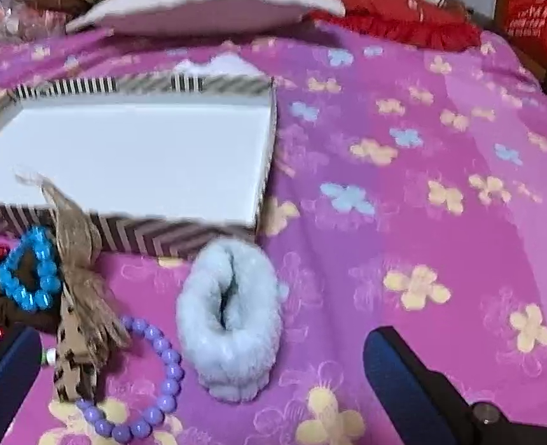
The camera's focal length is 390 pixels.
Depth of the point at 297,119 from the viewer? I need it in centimeters. Just the number.
Answer: 39.7
What distance is the point at 366,386 from the camera at? I need it in centimeters. Just the number.
Answer: 18.9
Could you estimate how far the point at 48,272 is from the camera? I need it in centimeters. Just the number.
Answer: 18.4
30 cm: is the point at 385,54 farther than that from the camera? (Y/N)
Answer: Y
Give me the depth of the point at 154,417. I need it in centimeters. Just the number.
Answer: 16.6
